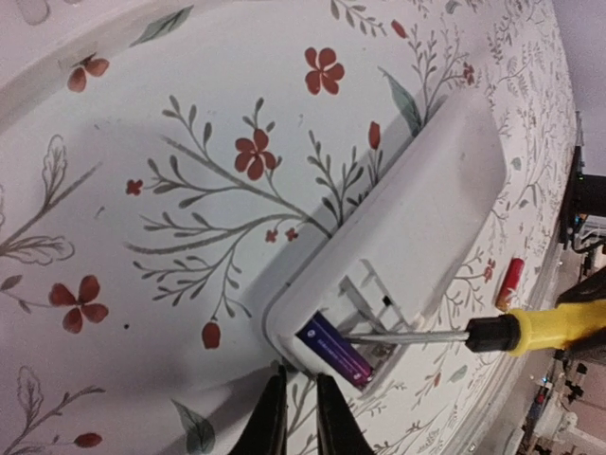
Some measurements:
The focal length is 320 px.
From which side of the photo should a sideways-moving cover start so that the screwdriver handle near (559,327) stays visible longer than the white remote near (426,218), left or right? left
In the camera image, which one lacks the other on its right side: the screwdriver handle near (559,327) or the white remote near (426,218)? the screwdriver handle
